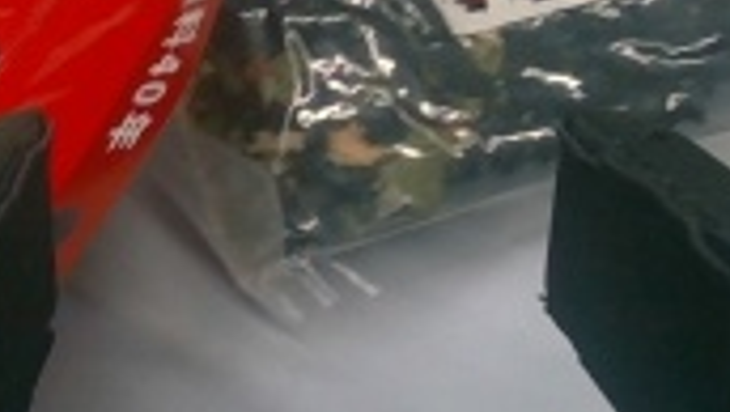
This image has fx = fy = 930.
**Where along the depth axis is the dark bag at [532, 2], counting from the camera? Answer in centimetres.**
20.3

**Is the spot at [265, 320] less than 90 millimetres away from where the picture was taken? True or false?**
false

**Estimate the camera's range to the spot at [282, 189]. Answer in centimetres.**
17.2

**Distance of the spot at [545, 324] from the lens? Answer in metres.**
0.187

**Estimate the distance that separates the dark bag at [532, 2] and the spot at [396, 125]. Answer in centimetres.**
4.6

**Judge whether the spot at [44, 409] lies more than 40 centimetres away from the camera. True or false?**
false

